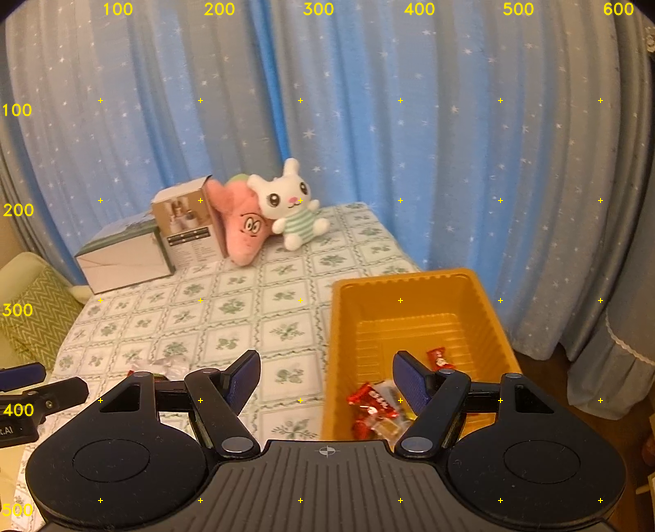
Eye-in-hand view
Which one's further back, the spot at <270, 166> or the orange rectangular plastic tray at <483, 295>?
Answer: the spot at <270, 166>
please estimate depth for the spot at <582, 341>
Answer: 94.6 centimetres
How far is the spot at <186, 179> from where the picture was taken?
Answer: 90.3 centimetres
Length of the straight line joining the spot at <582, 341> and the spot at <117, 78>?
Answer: 200.5 centimetres
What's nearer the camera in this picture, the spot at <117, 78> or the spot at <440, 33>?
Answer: the spot at <440, 33>
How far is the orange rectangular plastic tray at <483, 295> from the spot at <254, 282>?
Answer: 41.7 centimetres
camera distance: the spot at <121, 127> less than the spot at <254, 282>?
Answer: no
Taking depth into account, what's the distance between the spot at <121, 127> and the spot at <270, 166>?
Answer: 56.3 centimetres
